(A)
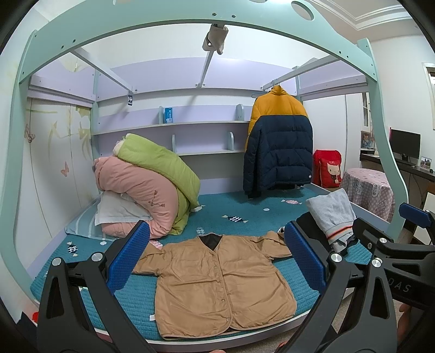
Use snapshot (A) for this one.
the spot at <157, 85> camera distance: 44.3 inches
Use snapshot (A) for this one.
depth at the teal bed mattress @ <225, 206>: 46.7 inches
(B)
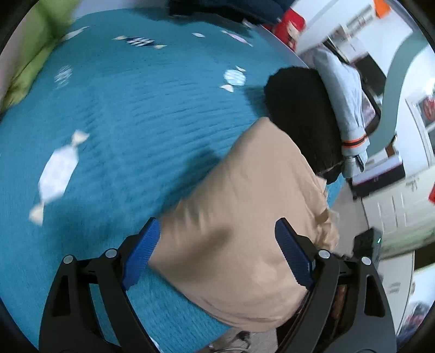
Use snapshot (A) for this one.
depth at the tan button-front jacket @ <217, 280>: 19.8 inches
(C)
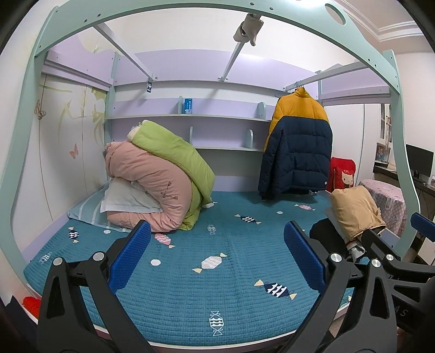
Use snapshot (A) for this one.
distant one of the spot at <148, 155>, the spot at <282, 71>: the spot at <282, 71>
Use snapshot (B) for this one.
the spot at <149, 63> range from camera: 12.7 inches
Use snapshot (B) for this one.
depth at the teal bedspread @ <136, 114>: 10.3 inches
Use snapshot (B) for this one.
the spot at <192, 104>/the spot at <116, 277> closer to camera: the spot at <116, 277>
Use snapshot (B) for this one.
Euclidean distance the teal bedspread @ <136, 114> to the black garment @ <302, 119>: 13.9 inches
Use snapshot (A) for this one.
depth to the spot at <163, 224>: 30.8 inches
